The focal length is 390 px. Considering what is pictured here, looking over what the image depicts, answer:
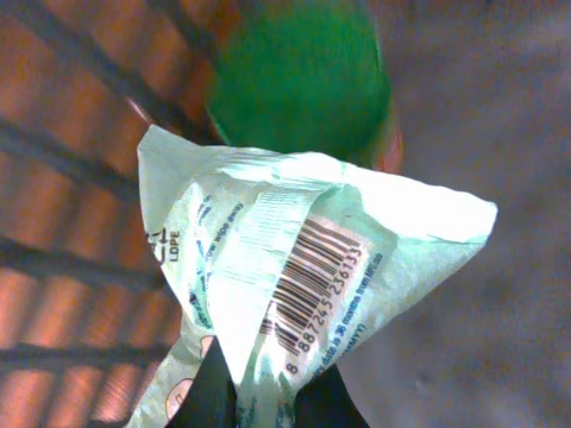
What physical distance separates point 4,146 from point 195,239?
0.316 feet

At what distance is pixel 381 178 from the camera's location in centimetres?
8.2

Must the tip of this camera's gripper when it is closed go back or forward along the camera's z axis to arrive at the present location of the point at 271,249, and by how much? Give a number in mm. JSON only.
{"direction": "back", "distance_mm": 19}

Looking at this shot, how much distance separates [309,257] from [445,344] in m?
0.132

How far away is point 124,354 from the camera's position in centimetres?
20.6

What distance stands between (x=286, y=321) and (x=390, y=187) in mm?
35

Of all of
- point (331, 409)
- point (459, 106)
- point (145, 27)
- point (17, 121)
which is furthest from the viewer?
point (459, 106)

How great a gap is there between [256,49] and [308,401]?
5.78 inches

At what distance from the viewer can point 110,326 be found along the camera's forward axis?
0.629ft

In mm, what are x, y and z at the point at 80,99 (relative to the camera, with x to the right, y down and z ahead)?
(-81, -45, 147)

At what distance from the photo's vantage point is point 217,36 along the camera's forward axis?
0.186m

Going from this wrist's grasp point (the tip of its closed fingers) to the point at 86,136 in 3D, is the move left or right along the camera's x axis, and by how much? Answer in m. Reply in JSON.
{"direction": "left", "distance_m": 0.075}

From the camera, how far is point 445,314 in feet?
0.588

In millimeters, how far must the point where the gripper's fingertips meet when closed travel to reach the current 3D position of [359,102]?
111

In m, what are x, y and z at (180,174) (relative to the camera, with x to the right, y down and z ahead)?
(-0.026, -0.010, 0.094)

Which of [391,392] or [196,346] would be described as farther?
[391,392]

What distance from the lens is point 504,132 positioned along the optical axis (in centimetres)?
18.9

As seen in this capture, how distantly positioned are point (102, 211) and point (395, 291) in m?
0.142

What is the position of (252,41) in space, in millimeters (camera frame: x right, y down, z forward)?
(-14, -76, 168)

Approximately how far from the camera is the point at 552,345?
16.2 centimetres

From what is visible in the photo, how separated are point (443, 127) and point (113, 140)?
0.522ft

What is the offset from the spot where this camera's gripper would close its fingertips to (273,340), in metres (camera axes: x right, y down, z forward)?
(0.005, -0.010, -0.023)

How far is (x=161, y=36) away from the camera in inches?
6.46

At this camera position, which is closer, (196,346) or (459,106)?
(196,346)

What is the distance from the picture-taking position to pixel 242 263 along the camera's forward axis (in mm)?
77

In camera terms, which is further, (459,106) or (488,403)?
(459,106)

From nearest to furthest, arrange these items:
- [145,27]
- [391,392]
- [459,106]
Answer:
[145,27], [391,392], [459,106]
